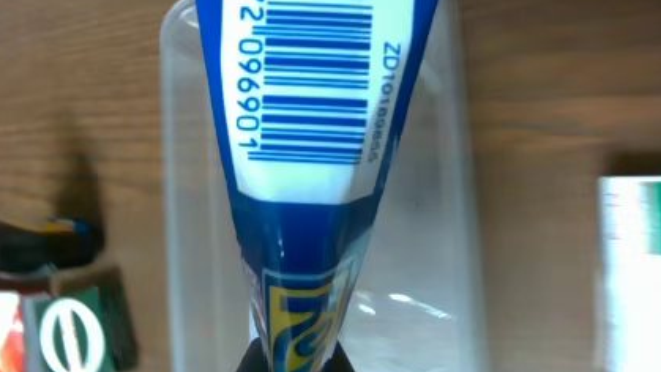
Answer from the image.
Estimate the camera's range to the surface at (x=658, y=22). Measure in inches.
10.4 in
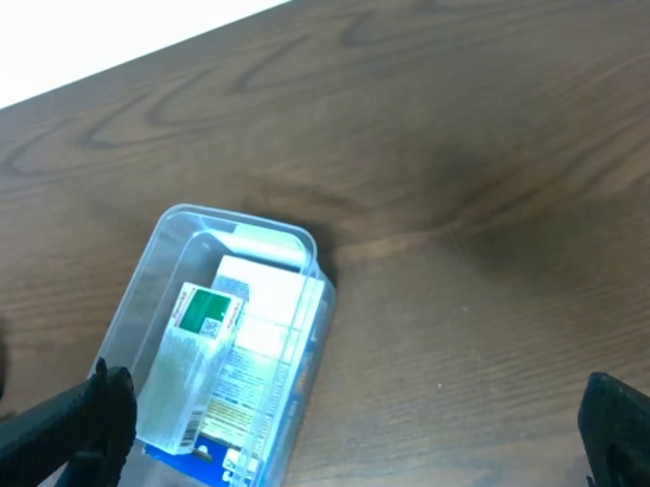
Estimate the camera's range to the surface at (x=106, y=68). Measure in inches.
23.3 in
